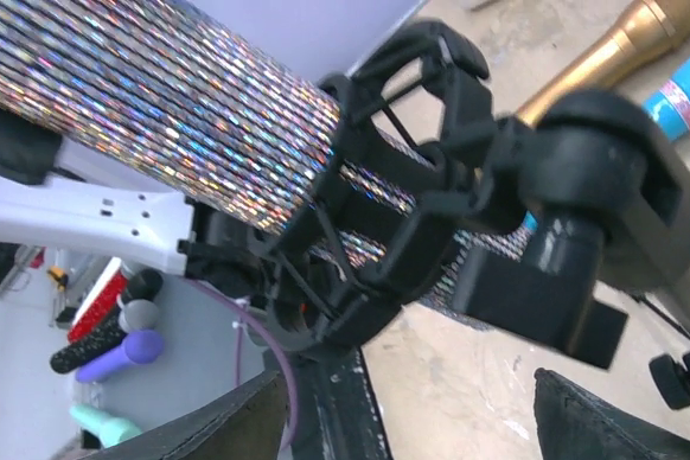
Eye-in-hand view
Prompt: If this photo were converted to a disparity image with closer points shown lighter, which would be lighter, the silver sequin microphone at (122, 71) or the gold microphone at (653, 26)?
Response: the silver sequin microphone

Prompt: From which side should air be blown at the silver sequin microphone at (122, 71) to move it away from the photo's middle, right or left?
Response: right

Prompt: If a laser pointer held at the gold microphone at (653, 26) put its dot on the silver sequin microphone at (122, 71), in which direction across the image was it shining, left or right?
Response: left

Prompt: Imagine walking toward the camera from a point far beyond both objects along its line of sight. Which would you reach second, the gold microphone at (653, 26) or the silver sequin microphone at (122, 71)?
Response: the silver sequin microphone

